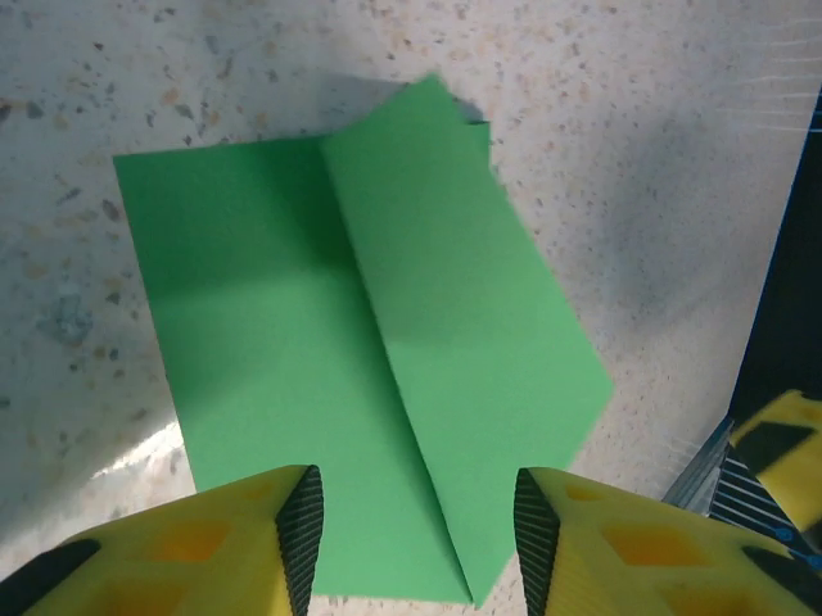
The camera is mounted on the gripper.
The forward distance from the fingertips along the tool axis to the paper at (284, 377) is 29 millimeters.
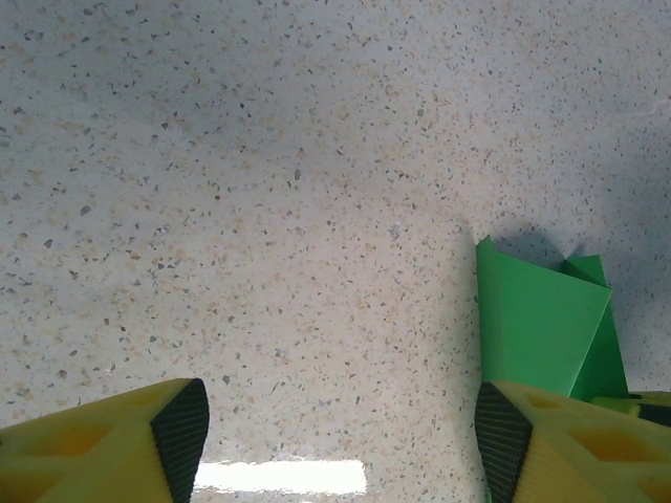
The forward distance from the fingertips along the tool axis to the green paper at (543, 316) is 135 millimeters.
